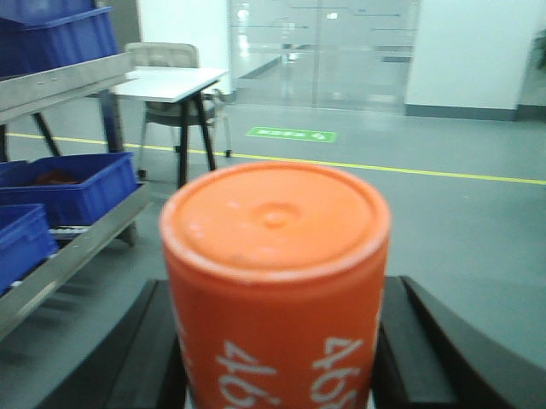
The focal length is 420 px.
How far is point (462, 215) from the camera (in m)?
2.237
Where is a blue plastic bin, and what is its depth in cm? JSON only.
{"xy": [27, 243], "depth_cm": 107.1}
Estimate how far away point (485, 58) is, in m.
3.631
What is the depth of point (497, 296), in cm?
163.6
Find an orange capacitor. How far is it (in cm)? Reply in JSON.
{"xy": [275, 246], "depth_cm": 7.5}
